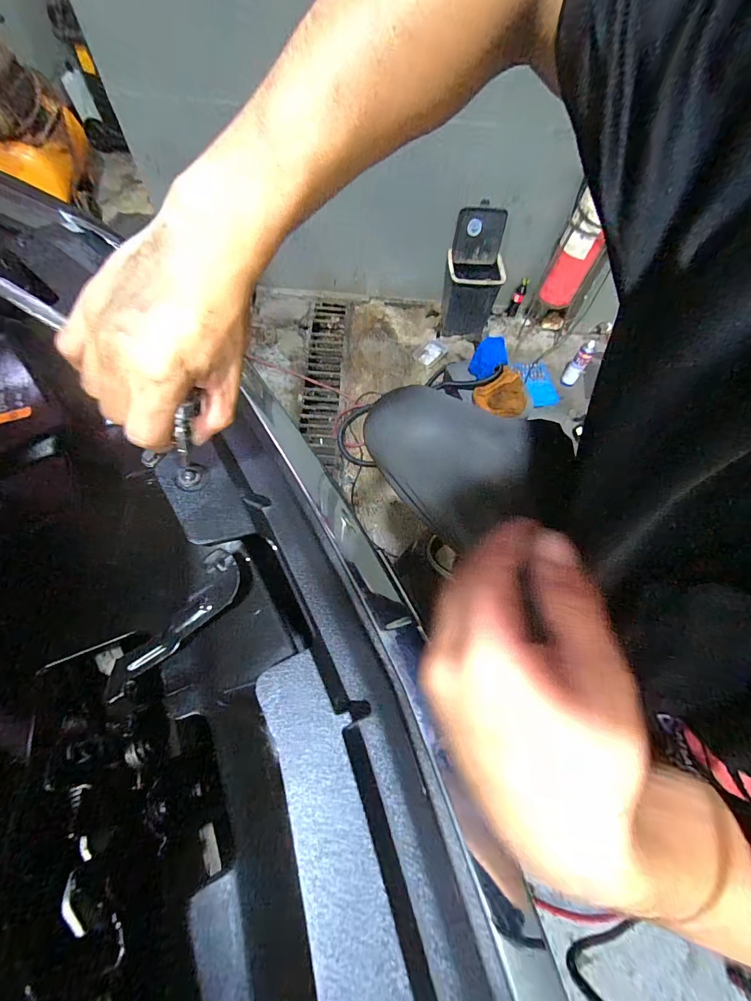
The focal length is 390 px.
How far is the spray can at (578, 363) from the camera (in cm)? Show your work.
Edge pixels: (596, 341), (562, 385)
Actual span ≈ 22.8 cm
Span in the image = √((596 − 562)² + (385 − 341)²) = 56 px
Depth = focal length × actual span / span in the image = 390 × 22.8 / 56 = 158.8 cm
